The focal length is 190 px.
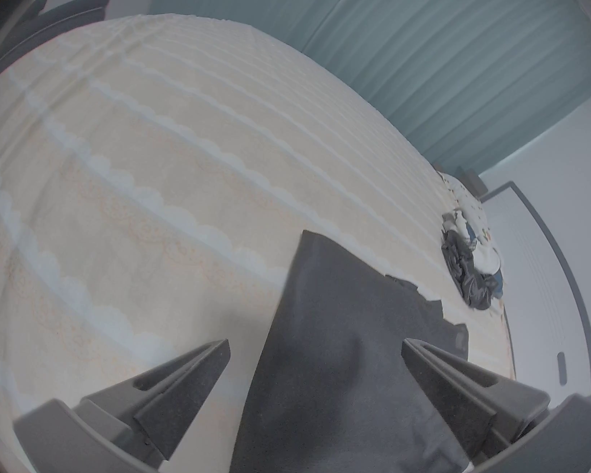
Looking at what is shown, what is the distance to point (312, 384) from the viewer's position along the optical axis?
0.093m

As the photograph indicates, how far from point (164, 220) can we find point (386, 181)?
1.230 feet

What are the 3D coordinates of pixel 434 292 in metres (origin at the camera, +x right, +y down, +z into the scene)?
(0.227, 0.089, 0.249)

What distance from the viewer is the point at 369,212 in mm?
247

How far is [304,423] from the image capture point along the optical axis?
7.5cm

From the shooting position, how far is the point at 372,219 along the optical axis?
243 millimetres

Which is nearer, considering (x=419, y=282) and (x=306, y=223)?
(x=306, y=223)

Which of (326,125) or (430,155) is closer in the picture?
(326,125)

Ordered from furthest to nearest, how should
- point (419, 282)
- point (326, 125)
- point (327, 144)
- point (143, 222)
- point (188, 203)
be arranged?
point (326, 125) > point (327, 144) > point (419, 282) > point (188, 203) > point (143, 222)

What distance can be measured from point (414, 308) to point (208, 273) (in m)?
0.208

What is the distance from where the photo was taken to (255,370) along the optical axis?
0.095m

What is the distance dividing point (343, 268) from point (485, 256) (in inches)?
18.63

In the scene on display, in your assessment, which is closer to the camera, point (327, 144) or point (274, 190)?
point (274, 190)

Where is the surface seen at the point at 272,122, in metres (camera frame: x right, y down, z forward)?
(-0.033, -0.156, 0.237)

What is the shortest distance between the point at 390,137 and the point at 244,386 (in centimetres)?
85.0

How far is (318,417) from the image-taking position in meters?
0.080

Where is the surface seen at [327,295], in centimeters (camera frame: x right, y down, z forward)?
(2.3, 4.3, 13.1)

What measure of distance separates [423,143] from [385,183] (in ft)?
4.487

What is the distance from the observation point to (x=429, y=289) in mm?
244

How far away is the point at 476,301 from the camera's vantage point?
0.305 m

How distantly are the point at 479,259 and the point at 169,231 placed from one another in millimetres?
581

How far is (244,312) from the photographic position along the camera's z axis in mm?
110

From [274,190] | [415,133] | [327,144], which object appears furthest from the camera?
[415,133]
